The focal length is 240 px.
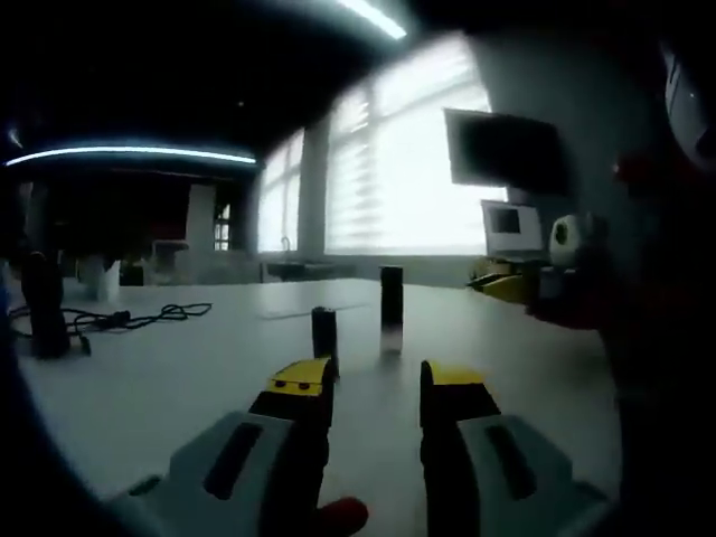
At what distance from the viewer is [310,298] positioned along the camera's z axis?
2.562 feet

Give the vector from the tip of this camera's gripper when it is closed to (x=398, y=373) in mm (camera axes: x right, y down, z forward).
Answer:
(45, 93, 153)

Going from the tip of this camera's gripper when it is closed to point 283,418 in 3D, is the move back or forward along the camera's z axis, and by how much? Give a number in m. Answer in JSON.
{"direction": "back", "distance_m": 0.058}

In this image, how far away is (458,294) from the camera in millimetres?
790

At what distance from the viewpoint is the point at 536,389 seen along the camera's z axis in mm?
185

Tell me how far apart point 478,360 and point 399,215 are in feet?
4.93

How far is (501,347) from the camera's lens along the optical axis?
321 millimetres

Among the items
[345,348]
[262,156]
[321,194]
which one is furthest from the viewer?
[262,156]

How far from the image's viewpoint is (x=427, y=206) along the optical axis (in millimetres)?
1523

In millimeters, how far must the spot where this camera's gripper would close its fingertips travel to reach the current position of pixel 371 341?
280

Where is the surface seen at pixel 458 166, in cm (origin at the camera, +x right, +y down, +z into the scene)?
(39.2, -40.2, 89.2)

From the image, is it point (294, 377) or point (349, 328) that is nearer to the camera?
point (294, 377)

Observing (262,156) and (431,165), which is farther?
(262,156)

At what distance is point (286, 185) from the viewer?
10.508ft

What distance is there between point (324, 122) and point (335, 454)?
3042mm

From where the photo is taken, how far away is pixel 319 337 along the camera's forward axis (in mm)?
239

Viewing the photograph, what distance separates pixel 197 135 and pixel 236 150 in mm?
884

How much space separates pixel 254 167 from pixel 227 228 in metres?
1.36

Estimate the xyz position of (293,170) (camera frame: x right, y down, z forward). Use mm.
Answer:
(-1011, -1279, 3073)

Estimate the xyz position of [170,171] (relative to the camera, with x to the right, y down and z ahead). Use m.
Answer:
(-3.232, -1.485, 2.724)

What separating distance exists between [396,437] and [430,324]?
13.02 inches

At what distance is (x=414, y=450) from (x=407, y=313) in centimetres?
42.8

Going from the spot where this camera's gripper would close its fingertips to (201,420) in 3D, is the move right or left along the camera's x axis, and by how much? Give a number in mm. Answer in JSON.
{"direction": "left", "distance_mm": 152}

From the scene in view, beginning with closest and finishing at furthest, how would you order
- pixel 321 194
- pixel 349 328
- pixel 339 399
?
pixel 339 399 < pixel 349 328 < pixel 321 194

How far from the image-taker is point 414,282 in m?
1.61

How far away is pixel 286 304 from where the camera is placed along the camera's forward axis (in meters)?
0.67
